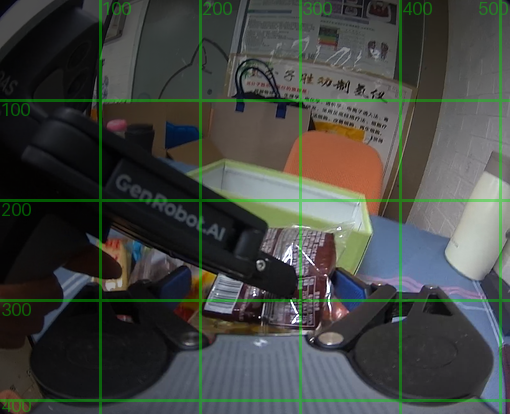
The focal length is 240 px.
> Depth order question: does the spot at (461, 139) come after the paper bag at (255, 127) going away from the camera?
No
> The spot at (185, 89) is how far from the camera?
Approx. 128 cm
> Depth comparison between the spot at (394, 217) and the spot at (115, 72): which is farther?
The spot at (115, 72)
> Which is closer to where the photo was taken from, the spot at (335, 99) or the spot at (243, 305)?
The spot at (243, 305)
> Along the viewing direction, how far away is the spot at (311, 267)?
Approx. 13 cm
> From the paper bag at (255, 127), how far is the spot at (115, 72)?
Approx. 147 cm
